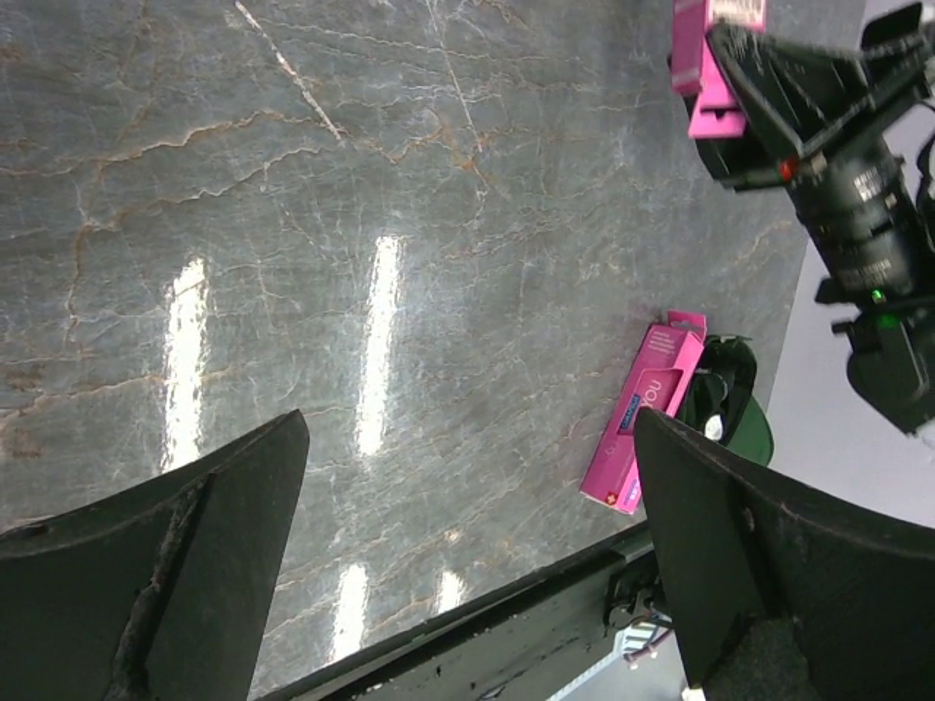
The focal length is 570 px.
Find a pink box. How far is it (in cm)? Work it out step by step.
Pixel: (669, 351)
Endpoints: (605, 504), (688, 312)
Apparent span = sqrt((688 - 605)**2 + (504 - 312)**2) = 209 px
Real span ~ 18.1 cm
Distance = focal length * real span / apparent span = 570 * 18.1 / 209 = 49.4 cm
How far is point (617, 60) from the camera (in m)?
0.388
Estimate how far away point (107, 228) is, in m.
0.208
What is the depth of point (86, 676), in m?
0.068
